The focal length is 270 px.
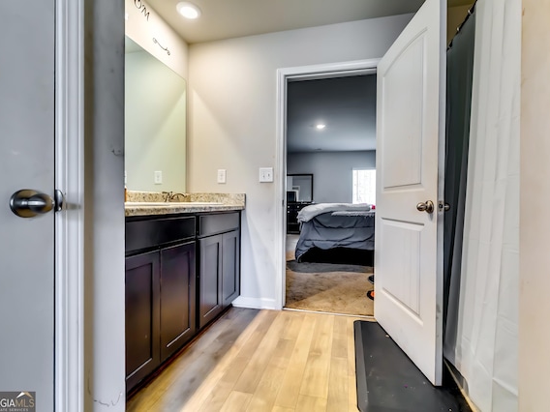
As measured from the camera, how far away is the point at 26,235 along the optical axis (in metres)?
0.59

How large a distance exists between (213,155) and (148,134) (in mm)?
513

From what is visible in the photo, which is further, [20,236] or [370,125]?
[370,125]

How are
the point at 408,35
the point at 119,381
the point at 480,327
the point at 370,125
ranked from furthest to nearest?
the point at 370,125 > the point at 408,35 > the point at 480,327 > the point at 119,381

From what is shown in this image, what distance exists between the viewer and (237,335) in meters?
1.75

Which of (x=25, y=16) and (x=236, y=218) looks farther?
(x=236, y=218)

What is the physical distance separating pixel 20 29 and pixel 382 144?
1.81m

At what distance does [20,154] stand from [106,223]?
0.85ft

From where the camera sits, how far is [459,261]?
1327 millimetres

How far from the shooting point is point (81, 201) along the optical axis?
698mm

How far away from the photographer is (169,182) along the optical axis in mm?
2189

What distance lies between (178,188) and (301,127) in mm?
3688

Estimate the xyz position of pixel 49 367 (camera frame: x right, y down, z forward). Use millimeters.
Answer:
(-532, 382, 648)

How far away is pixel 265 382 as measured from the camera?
1.27 m

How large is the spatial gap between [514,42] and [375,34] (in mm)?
1220

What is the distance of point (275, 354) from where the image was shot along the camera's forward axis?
1517mm

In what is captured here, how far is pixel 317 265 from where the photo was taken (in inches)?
143

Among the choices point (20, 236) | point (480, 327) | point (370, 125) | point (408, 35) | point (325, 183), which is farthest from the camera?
point (325, 183)

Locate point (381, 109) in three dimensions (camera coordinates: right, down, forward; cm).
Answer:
(77, -69, 187)

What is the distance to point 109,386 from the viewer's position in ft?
2.63

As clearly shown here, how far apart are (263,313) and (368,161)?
21.5 feet

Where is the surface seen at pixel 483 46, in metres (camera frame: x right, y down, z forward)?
(0.92, -0.70, 1.14)

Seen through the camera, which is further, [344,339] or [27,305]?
[344,339]
